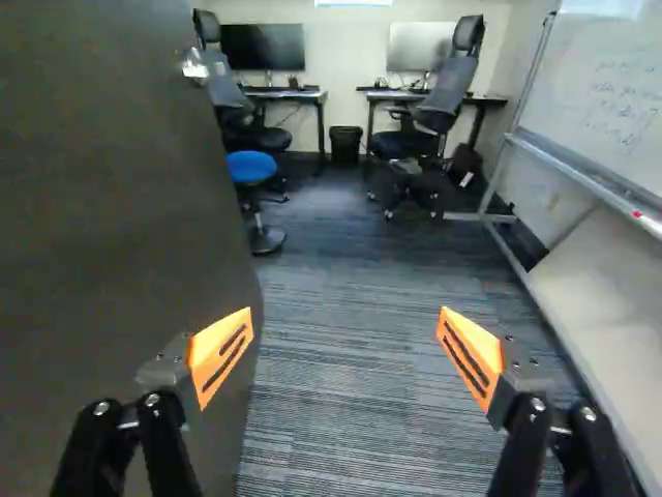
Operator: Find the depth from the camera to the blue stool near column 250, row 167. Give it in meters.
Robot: 1.30
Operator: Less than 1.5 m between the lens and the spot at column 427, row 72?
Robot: nope
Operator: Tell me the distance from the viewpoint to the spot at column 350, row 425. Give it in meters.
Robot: 0.86
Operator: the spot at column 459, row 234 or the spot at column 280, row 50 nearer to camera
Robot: spot at column 459, row 234
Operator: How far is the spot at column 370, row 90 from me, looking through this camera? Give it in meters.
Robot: 2.45
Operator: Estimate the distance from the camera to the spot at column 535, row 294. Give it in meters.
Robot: 1.24
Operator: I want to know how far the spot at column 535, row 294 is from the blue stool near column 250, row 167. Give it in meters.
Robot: 1.61
